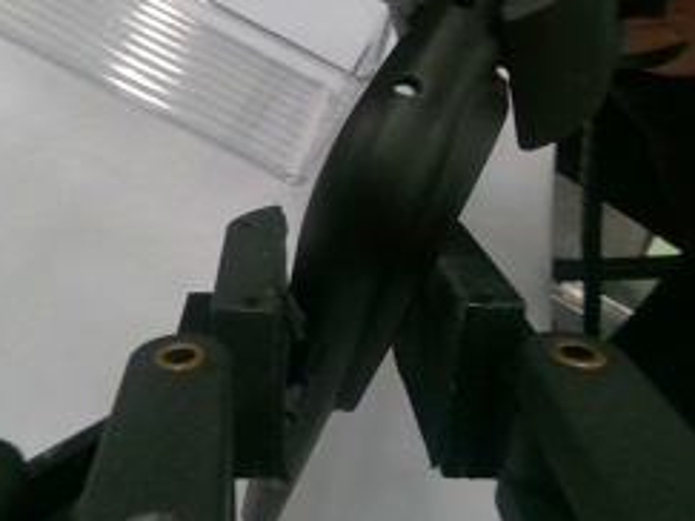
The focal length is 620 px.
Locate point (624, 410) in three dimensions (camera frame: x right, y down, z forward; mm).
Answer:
(27, 15, 64)

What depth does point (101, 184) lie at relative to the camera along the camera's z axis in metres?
0.268

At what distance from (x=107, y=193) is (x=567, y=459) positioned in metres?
0.247

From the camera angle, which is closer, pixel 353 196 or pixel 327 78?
pixel 353 196

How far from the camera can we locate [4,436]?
7.61 inches

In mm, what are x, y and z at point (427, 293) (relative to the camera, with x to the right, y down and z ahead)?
(11, 5, 88)

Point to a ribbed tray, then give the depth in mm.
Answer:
[141, 38], 331 mm

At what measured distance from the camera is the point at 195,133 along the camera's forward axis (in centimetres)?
31.1

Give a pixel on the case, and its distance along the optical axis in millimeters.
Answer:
[398,178], 81 millimeters

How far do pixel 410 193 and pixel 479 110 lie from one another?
0.017 m

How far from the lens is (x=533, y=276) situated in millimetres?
373

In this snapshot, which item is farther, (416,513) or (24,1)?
(24,1)

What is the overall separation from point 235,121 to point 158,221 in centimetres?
8.5

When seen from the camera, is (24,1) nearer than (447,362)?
No

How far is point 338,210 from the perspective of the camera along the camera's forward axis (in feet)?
0.271

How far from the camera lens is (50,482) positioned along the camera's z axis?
0.200ft

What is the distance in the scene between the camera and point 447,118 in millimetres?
84

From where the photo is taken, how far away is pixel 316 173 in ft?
1.096

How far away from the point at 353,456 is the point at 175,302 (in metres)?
0.095
